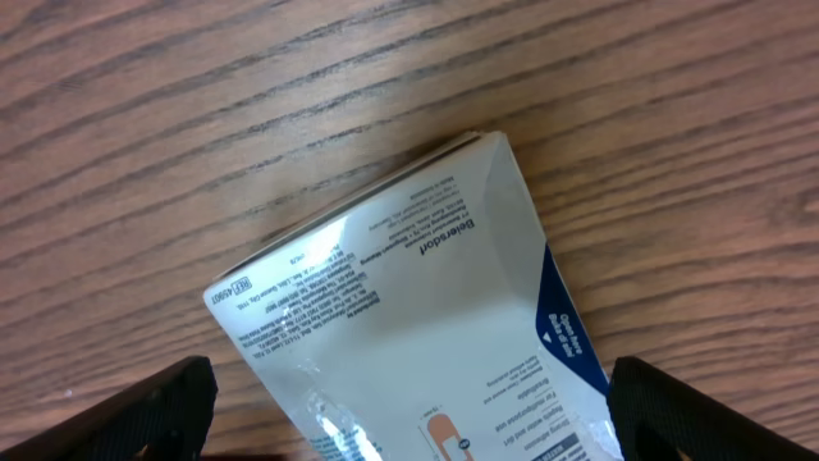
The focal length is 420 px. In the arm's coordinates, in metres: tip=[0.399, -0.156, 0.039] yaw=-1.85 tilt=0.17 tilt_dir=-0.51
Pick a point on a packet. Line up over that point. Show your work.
Packet: pixel (397, 315)
Going straight down, the gripper lands at: (403, 361)
Error right in the image: about -0.001 m
Error up in the image: about 0.012 m
Image right, in the arm's axes = (cos(yaw), sin(yaw)) = (cos(-1.85), sin(-1.85)) = (-0.276, -0.961)
Image up, in the arm's axes = (-sin(yaw), cos(yaw)) = (0.961, -0.276)
Move = error right * image right + error up * image up = -0.001 * (-0.276, -0.961) + 0.012 * (0.961, -0.276) = (0.012, -0.002) m
Goal = tip + move = (0.399, -0.156) + (0.012, -0.002) = (0.411, -0.158) m
Length of the move = sqrt(0.012^2 + (-0.002)^2) = 0.012 m
Lined up to begin with (within 0.02 m)? 0.012 < 0.02, so yes
